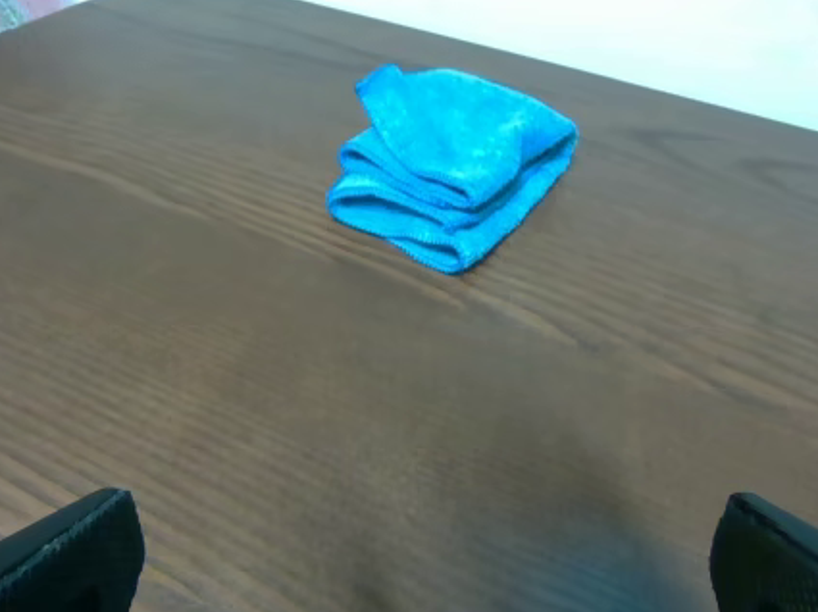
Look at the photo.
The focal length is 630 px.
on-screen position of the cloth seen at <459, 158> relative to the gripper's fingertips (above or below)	above
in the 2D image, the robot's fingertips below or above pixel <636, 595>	above
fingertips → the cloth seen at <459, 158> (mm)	303
